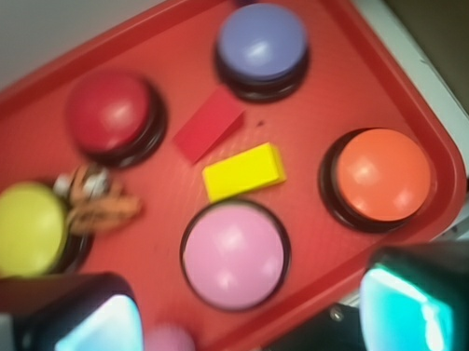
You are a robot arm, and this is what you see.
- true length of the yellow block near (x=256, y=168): 67 mm
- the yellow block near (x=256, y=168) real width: 30 mm
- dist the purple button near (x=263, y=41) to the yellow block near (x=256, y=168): 104 mm
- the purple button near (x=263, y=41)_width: 72 mm
